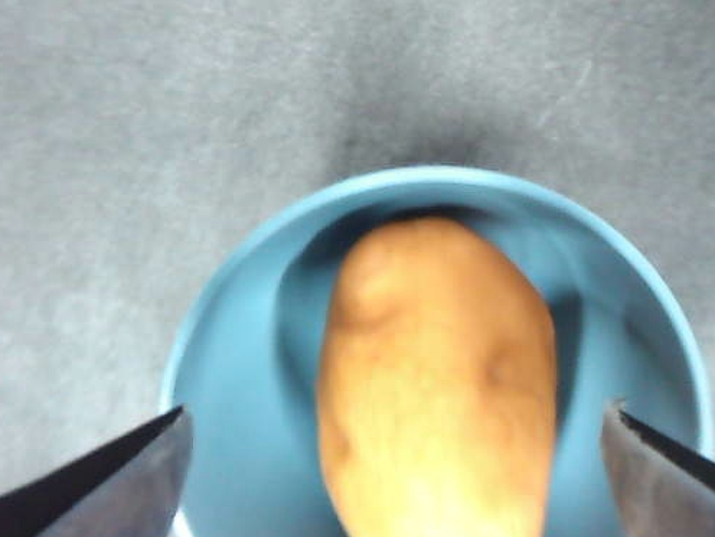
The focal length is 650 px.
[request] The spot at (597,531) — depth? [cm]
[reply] Around 15.5cm.
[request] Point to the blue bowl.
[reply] (229,428)
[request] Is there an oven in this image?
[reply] No
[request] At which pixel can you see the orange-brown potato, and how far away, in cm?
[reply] (436,406), 13.2cm
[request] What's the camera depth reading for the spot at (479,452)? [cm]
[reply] About 13.3cm.
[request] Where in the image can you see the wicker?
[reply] I can't find the wicker in this picture.
